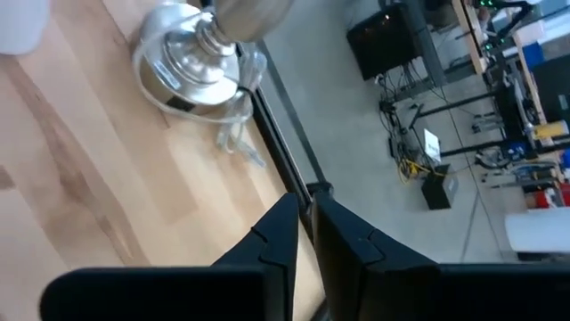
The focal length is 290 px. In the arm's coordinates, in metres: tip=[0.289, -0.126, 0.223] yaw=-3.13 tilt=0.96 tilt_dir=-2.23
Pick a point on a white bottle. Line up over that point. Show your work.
White bottle: at (14, 17)
Where the gripper would land: (131, 239)
Gap right in the image ~ -0.127 m
Gap up in the image ~ 0.180 m
Image right, in the arm's axes = (cos(yaw), sin(yaw)) = (cos(-3.13), sin(-3.13)) = (-1.000, -0.012)
Image up, in the arm's axes = (-sin(yaw), cos(yaw)) = (0.012, -1.000)
Move = gap right * image right + gap up * image up = -0.127 * (-1.000, -0.012) + 0.180 * (0.012, -1.000) = (0.129, -0.178) m
Target = tip + move = (0.289, -0.126) + (0.129, -0.178) = (0.418, -0.304) m
Distance to move = sqrt(0.129**2 + (-0.178)**2) = 0.220 m
Lined up before the move (within 0.02 m)? 0.220 >= 0.02, so no
